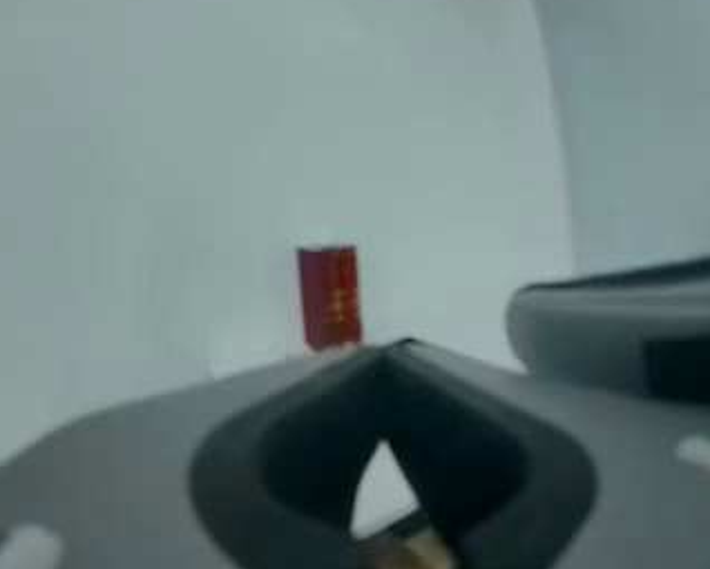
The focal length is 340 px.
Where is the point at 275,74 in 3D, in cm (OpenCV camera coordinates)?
(-23.2, -56.5, 79.4)

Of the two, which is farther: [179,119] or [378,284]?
[378,284]

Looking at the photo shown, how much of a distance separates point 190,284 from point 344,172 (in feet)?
1.692

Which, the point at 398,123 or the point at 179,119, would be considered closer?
the point at 179,119

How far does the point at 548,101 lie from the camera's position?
104.2cm

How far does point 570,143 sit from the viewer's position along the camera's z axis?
1.028m

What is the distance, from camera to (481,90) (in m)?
1.186

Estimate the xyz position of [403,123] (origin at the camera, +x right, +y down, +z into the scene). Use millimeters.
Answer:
(159, -528, 1018)

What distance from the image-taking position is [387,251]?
1.053 meters

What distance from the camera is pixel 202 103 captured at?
28.38 inches

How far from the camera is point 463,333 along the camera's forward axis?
1.268 metres

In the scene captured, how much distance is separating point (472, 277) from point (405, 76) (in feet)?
2.595

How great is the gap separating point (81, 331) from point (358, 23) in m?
1.180

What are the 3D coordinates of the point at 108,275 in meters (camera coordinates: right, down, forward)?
(-0.560, 0.009, 0.698)

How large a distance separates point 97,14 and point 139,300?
2.340 feet

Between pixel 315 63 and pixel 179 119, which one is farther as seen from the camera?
pixel 315 63

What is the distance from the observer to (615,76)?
2.661 feet

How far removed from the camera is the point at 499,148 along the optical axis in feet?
4.161

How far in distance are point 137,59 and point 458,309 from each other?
1275 millimetres

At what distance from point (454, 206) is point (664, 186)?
728 millimetres

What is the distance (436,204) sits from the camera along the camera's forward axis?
3.708 ft
